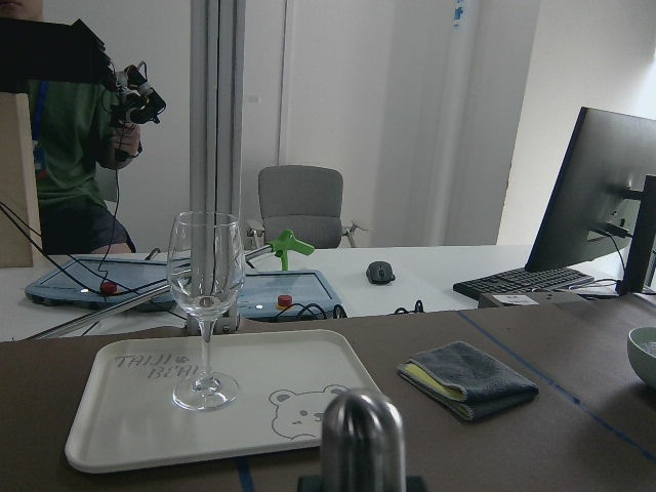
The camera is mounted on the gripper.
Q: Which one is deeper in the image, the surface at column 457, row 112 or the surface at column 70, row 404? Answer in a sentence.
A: Checking the surface at column 70, row 404 against the surface at column 457, row 112, the farther from the camera turns out to be the surface at column 457, row 112.
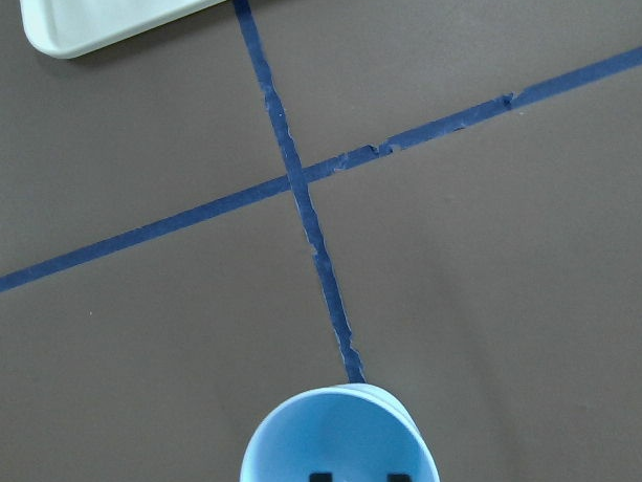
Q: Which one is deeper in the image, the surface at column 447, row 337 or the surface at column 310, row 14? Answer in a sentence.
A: Checking the surface at column 310, row 14 against the surface at column 447, row 337, the farther from the camera turns out to be the surface at column 310, row 14.
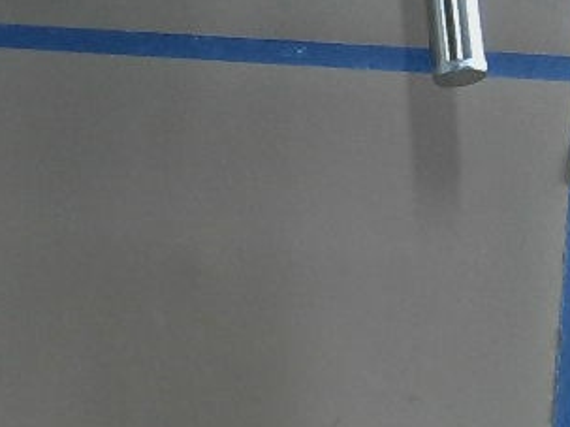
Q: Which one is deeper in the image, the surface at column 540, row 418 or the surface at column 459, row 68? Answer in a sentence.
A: Checking the surface at column 459, row 68 against the surface at column 540, row 418, the farther from the camera turns out to be the surface at column 540, row 418.
